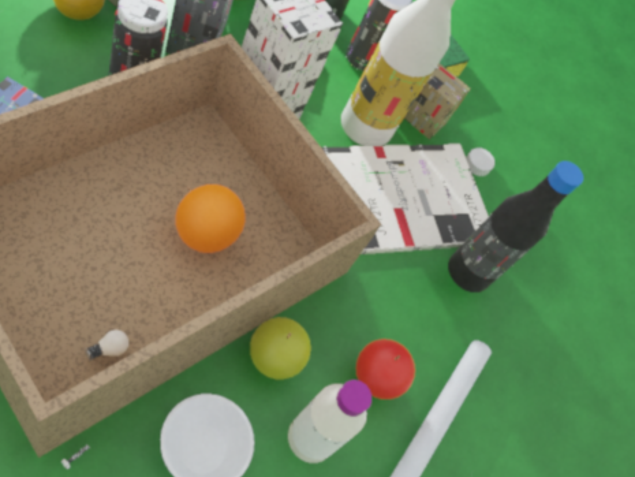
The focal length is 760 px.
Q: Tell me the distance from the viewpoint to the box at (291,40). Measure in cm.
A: 84.4
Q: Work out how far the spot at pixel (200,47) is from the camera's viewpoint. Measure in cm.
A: 88.7
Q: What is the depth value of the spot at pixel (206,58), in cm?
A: 90.1
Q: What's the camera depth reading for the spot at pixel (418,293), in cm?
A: 95.7
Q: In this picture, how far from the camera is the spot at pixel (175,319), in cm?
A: 84.2
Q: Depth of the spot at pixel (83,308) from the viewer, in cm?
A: 81.6
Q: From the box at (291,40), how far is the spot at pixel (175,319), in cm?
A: 33.5
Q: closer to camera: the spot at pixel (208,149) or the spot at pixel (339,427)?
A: spot at pixel (339,427)
